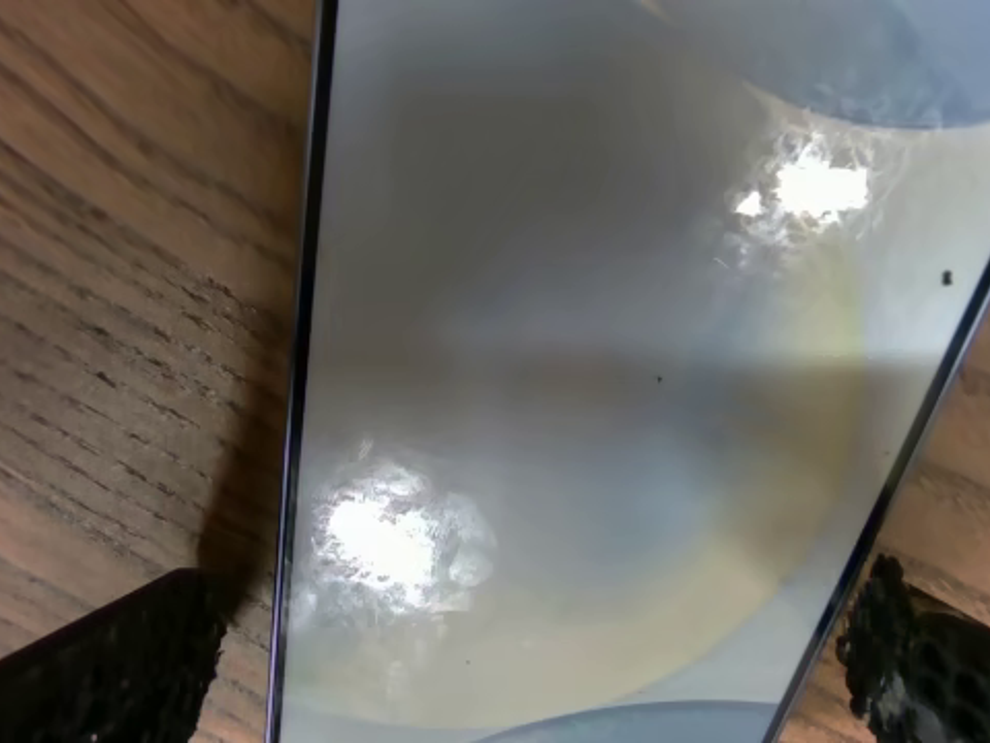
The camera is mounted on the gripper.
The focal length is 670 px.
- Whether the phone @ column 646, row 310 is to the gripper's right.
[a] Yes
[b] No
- a
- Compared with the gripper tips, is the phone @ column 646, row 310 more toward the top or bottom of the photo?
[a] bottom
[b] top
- b
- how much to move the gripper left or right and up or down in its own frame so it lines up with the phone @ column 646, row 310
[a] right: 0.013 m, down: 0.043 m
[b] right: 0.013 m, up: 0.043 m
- b
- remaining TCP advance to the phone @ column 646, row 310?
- 0.007 m.
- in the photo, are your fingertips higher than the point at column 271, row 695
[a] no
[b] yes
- b
